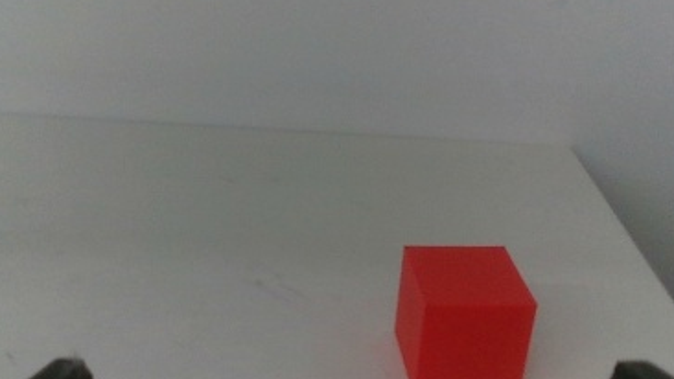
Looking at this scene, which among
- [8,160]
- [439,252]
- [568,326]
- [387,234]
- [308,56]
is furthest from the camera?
[308,56]

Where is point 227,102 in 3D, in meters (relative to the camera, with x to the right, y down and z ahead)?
(-0.086, -0.069, 0.652)

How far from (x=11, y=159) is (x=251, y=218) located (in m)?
0.182

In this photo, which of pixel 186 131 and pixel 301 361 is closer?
pixel 301 361

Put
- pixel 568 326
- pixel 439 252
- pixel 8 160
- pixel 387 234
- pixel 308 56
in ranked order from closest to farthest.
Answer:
pixel 439 252, pixel 568 326, pixel 387 234, pixel 8 160, pixel 308 56

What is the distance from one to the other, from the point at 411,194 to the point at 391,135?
10.5cm

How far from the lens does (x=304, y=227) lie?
1.698 feet

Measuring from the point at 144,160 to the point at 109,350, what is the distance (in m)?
0.223

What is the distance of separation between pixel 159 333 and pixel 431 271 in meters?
0.137

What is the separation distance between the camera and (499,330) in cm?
36.1

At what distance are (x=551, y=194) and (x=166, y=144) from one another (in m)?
0.280

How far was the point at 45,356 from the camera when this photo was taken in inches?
14.99

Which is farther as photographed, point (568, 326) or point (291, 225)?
point (291, 225)

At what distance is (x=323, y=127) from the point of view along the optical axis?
663mm

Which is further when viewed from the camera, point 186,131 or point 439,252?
point 186,131

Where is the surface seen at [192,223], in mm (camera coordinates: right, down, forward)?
(-89, 21, 508)

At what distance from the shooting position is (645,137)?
67.9 cm

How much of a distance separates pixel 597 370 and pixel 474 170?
0.233 m

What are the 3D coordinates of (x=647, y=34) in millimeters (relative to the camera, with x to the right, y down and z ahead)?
(232, -116, 638)

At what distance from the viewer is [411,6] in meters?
0.622

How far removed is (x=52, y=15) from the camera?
61.7 centimetres

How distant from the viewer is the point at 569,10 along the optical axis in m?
0.628

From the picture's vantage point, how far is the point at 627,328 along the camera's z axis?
444 millimetres
